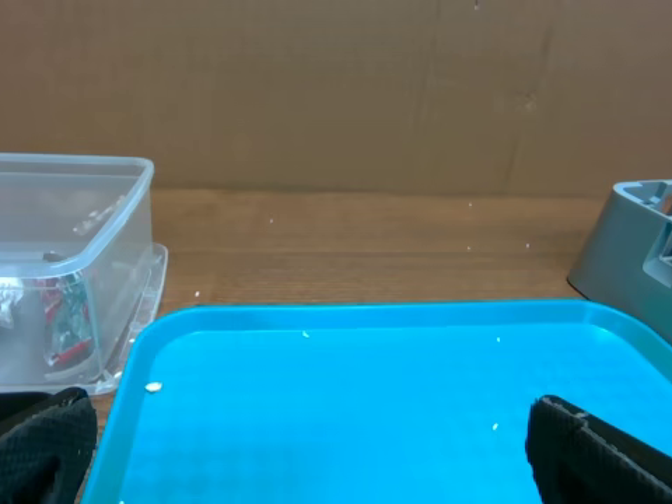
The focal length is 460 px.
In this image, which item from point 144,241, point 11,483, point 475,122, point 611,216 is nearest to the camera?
point 11,483

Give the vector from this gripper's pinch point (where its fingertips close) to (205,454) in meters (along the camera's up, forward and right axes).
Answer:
(-0.085, 0.167, -0.071)

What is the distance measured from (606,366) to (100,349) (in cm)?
37.7

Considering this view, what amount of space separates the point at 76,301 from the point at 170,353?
90mm

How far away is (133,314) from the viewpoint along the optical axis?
354 millimetres

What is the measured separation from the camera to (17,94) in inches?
20.09

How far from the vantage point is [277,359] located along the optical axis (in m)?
0.336

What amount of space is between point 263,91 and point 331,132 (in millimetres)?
97

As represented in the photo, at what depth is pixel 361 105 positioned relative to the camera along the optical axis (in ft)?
1.868

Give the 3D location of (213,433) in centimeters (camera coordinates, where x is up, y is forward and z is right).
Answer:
(-11.1, 27.5, -7.5)

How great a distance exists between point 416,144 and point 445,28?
140 mm

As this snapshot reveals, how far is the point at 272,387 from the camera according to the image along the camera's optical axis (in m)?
0.311

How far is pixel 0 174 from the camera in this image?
37.2cm

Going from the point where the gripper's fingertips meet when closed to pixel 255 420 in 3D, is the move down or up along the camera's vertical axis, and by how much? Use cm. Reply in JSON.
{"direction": "down", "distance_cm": 7.3}

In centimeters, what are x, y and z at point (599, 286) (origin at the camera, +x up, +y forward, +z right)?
(-3.2, 43.9, 24.8)

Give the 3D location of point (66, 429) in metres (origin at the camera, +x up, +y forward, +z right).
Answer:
(-0.033, 0.082, -0.051)

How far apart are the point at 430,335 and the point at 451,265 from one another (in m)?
0.127

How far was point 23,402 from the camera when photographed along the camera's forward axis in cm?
23.5

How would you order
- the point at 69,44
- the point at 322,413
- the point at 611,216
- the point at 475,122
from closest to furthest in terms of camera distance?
the point at 322,413
the point at 611,216
the point at 69,44
the point at 475,122

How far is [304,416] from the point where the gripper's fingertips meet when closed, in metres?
0.211

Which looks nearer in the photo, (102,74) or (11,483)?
(11,483)

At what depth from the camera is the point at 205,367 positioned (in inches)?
12.63

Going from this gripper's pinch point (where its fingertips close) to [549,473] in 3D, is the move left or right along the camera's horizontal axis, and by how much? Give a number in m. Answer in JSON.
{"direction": "right", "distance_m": 0.047}

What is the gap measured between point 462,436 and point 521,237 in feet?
1.068

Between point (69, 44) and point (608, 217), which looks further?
point (69, 44)

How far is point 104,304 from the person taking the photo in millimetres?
287

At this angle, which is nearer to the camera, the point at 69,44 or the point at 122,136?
the point at 69,44
